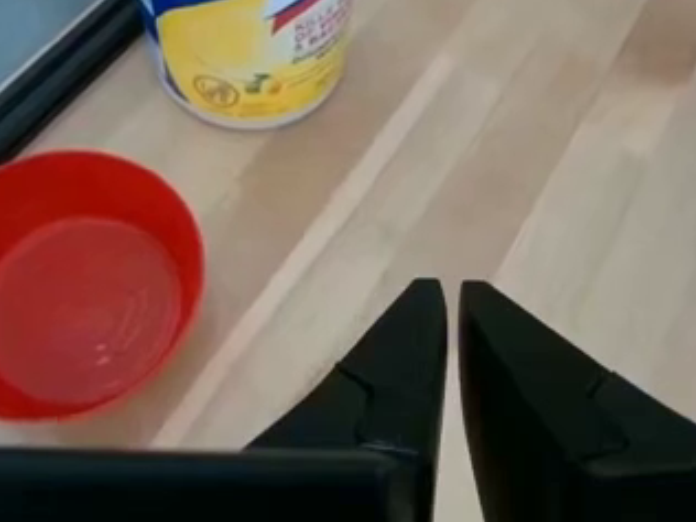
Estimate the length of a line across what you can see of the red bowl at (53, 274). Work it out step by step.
Actual span: about 11.8 cm
Opposite edges: (52, 153), (52, 417)
Span in the image = 417 - 153 = 264 px
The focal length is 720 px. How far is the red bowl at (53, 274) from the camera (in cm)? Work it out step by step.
Distance = focal length * actual span / span in the image = 720 * 11.8 / 264 = 32.2 cm
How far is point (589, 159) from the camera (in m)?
0.413
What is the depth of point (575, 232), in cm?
39.0
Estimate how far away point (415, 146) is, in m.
0.401
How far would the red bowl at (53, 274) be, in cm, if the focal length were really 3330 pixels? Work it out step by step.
Distance = focal length * actual span / span in the image = 3330 * 11.8 / 264 = 148.8 cm
